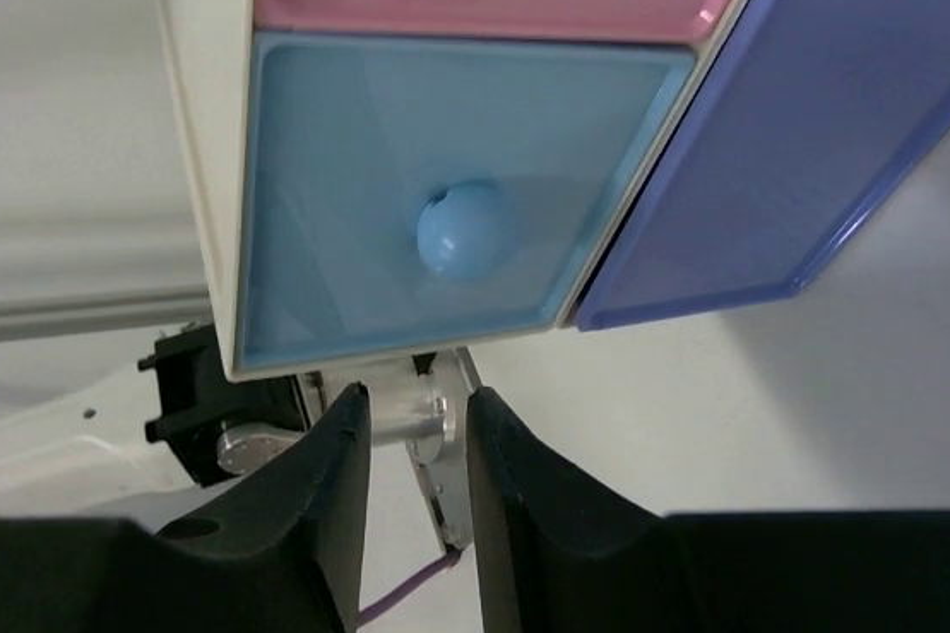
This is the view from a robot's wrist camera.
[request] Say the darker blue drawer seen at x=836, y=81 is blown leftward. Does it drift toward the middle or the edge of the image?
[reply] the middle
[request] If the arm's fingers were set just wide enough for the light blue drawer seen at x=437, y=183, would they be too narrow for the round blue knob seen at x=466, y=238?
[reply] no
